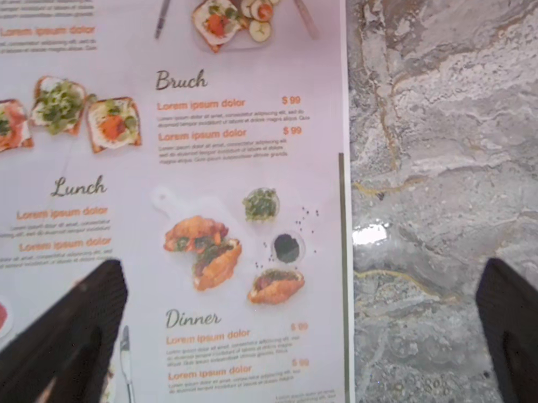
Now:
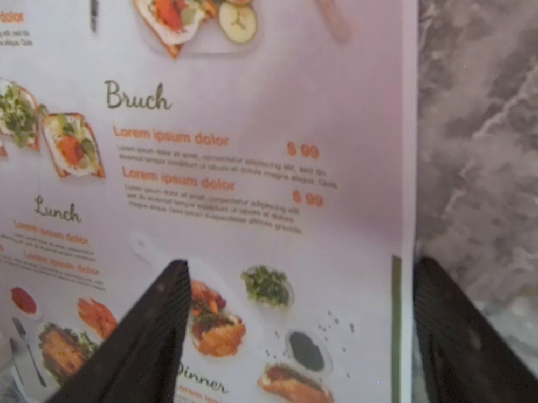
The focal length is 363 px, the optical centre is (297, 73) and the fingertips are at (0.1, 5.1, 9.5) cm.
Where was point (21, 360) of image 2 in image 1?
out of view
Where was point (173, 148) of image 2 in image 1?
[204, 113]
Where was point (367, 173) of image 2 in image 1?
[325, 107]
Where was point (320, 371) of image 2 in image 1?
[296, 259]
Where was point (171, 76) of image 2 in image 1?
[211, 64]
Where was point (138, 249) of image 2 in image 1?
[158, 203]
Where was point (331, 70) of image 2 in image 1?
[310, 53]
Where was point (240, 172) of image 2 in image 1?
[250, 122]
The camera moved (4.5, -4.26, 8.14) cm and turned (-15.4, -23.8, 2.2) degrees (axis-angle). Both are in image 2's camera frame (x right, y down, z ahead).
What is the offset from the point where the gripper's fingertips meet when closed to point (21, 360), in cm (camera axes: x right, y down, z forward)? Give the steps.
Match in image 1: out of view, so can't triangulate
Estimated depth ≈ 19.4 cm
Right of the camera ≈ -14.8 cm
Down from the camera ≈ 14.3 cm
From the fingertips = (right, down, depth) − fingertips = (-14.8, 14.3, 19.4) − (0.1, 5.1, 9.5) = (-14.9, 9.2, 9.9) cm
Is that point where the fingertips would close? no
